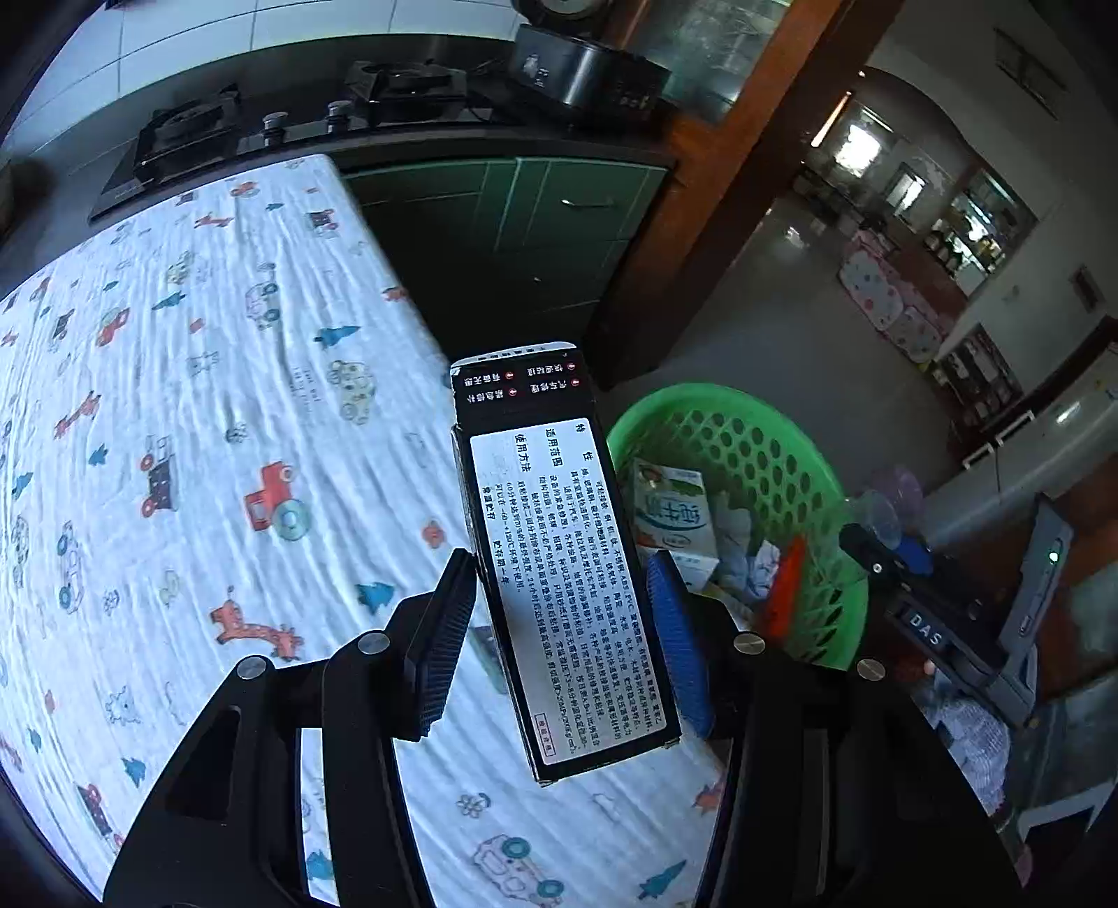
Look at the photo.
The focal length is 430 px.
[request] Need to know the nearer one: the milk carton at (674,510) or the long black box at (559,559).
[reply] The long black box, by the look of it.
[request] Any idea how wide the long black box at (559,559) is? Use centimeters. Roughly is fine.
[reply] Probably around 4 centimeters.
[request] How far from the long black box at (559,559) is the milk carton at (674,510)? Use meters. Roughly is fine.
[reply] The distance is about 0.23 meters.
